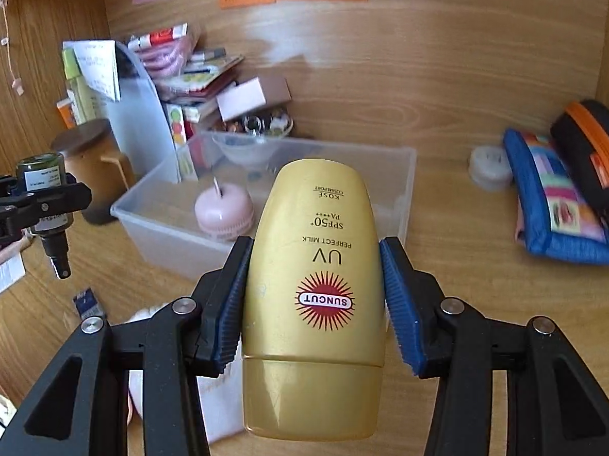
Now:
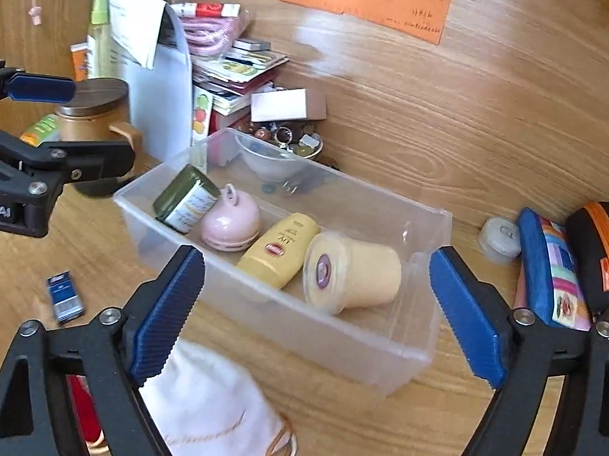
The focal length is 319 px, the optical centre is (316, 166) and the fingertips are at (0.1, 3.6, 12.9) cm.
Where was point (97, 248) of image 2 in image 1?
[112, 263]
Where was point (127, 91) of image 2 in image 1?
[108, 126]
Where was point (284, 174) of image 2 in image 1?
[264, 158]
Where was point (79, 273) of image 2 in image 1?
[99, 287]
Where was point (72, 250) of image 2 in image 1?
[92, 270]
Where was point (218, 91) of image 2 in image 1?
[186, 103]
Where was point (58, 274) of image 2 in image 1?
[82, 292]
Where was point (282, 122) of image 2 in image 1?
[250, 113]
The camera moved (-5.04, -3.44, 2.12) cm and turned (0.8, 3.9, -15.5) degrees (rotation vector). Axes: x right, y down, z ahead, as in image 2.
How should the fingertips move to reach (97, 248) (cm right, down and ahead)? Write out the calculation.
Match in image 1: (112, 263)
Lens distortion: too large to triangulate
Depth ≈ 24.0 cm
Right of the camera ≈ -20.5 cm
Down from the camera ≈ 7.7 cm
From the fingertips = (right, down, depth) − fingertips = (-20.5, 7.7, 24.0) − (0.1, 3.6, 12.9) = (-20.6, 4.1, 11.1) cm
Would the fingertips close on that exact spot? no
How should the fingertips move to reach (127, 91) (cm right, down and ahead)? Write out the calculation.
Match in image 1: (108, 126)
Lens distortion: too large to triangulate
Depth ≈ 27.6 cm
Right of the camera ≈ -19.2 cm
Down from the camera ≈ -7.6 cm
From the fingertips = (right, down, depth) − fingertips = (-19.2, -7.6, 27.6) − (0.1, 3.6, 12.9) = (-19.3, -11.2, 14.7) cm
Would the fingertips close on that exact spot? no
